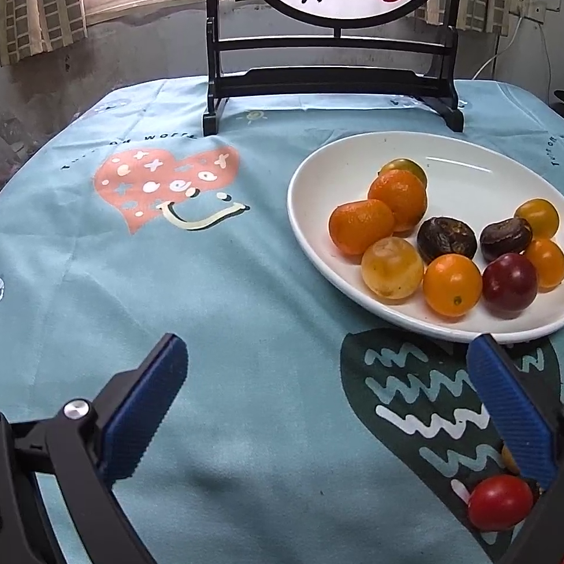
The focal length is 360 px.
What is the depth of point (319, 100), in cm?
51.1
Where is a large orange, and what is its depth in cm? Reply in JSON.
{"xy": [356, 225], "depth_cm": 22.5}
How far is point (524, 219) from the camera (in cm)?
23.7
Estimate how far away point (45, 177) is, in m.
0.301
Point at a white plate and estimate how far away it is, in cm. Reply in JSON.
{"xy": [475, 185], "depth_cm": 33.6}
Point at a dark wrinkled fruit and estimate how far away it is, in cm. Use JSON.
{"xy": [510, 235], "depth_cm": 22.7}
